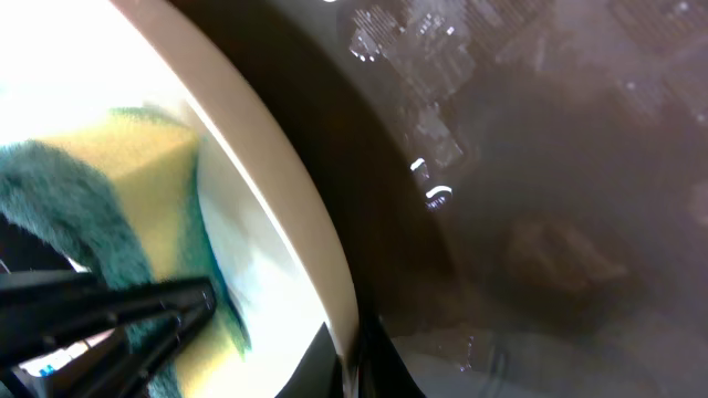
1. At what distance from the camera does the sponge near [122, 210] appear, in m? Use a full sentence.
From the lens, the sponge near [122, 210] is about 0.102m away.
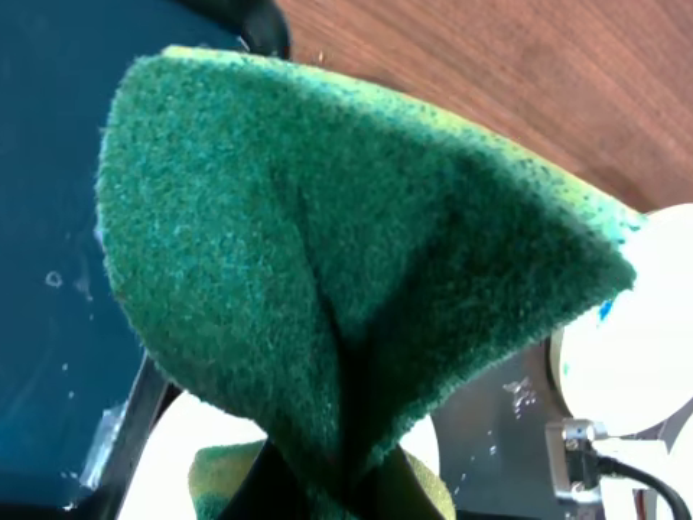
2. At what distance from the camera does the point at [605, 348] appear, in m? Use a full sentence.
From the lens, the point at [605, 348] is about 0.374m away.
